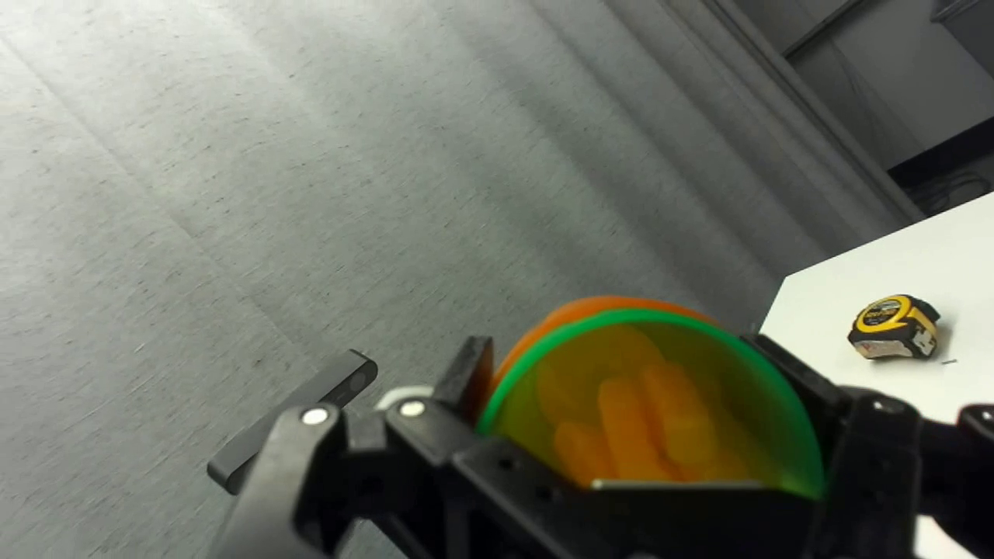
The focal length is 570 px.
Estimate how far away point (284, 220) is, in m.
1.118
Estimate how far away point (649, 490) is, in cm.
9.4
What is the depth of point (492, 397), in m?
0.141
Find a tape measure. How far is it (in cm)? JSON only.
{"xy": [895, 332], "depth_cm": 61.3}
